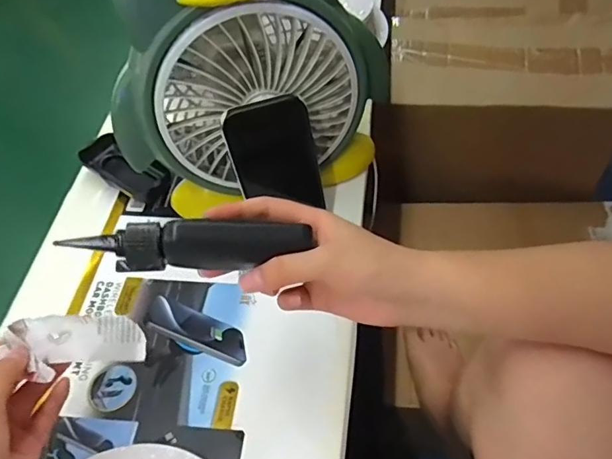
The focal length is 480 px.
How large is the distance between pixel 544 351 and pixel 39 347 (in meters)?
0.36

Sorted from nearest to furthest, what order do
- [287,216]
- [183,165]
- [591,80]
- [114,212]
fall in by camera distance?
[287,216] → [183,165] → [114,212] → [591,80]

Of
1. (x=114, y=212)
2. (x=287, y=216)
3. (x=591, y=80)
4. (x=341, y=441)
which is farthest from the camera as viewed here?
(x=591, y=80)

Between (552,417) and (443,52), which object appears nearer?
(552,417)

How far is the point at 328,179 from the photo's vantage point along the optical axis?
53.9cm

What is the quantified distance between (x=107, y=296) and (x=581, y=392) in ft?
1.42

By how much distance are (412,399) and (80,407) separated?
48.0 centimetres

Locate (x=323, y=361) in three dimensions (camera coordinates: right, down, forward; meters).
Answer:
(0.016, 0.120, 0.432)

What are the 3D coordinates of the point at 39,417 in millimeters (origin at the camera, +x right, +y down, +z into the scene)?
(-189, 135, 358)

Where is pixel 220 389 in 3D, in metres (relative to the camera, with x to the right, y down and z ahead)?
(-0.075, 0.143, 0.432)

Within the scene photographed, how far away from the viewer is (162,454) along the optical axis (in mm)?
403

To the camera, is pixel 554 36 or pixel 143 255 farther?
pixel 554 36

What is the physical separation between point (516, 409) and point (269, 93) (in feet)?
1.08

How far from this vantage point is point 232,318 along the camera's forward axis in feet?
1.54

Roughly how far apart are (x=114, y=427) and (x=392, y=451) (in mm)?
750

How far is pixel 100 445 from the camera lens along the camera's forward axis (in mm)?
416

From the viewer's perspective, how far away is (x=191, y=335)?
466 millimetres

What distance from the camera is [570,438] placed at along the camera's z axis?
0.31m

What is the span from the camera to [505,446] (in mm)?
343

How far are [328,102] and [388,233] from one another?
1.700ft

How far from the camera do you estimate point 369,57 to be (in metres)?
0.47

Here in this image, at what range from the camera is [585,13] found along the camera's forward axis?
0.88 meters

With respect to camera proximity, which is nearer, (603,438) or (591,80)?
(603,438)
